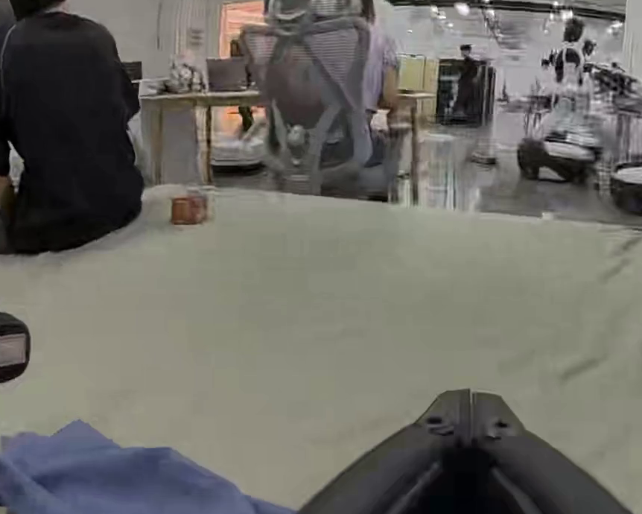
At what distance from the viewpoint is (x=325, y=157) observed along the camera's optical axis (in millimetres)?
1400

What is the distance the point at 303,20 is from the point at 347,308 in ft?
3.294

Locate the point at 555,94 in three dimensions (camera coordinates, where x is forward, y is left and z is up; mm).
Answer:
(2828, -1818, 1310)

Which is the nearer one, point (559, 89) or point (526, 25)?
point (559, 89)

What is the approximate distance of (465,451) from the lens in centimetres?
8.5

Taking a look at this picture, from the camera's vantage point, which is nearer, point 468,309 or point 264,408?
point 264,408

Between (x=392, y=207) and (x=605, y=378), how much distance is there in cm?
73.9

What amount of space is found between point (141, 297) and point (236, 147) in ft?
8.938

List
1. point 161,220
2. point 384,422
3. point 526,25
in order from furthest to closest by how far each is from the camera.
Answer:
point 526,25, point 161,220, point 384,422

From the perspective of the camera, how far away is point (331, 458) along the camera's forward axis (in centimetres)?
36.1

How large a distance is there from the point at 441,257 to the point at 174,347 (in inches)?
18.82

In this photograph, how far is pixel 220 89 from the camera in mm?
2451

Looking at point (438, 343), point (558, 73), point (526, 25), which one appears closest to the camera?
point (438, 343)

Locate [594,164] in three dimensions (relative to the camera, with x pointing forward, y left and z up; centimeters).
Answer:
(285.6, -218.7, 74.7)

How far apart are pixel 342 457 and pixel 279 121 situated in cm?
122.2

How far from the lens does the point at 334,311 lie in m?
0.604

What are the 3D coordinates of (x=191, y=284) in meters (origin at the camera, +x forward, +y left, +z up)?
(0.709, 0.219, -0.047)

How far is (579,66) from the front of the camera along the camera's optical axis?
2.562 meters

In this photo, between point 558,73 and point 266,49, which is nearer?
point 266,49

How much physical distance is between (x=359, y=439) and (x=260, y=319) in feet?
0.855

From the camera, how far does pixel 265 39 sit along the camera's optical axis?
4.207 ft

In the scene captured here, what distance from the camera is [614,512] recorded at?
53 mm

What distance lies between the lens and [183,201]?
0.980m
